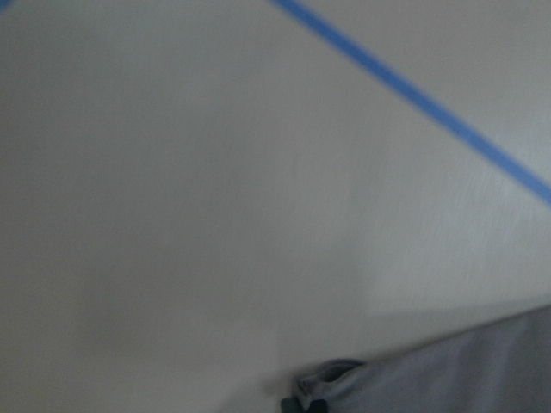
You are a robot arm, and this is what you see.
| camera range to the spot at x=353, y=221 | 22.7 centimeters |
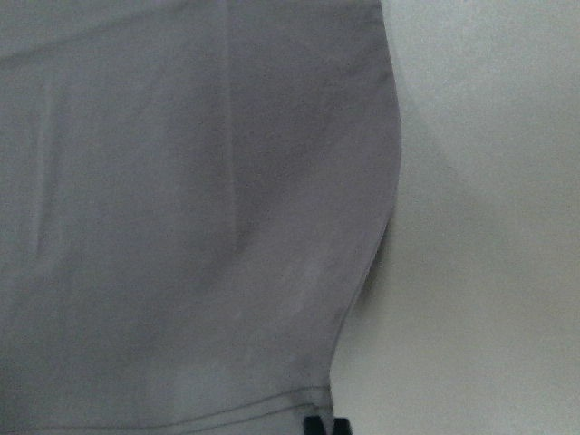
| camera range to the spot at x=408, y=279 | 26.8 centimeters |
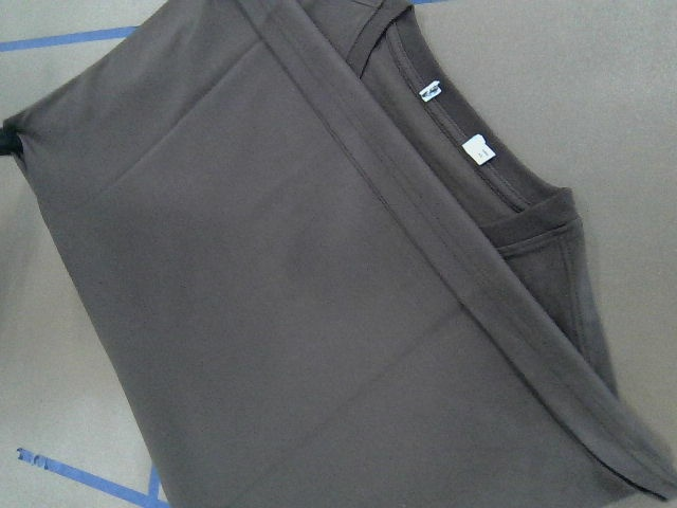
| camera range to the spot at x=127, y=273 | 41.2 centimeters |
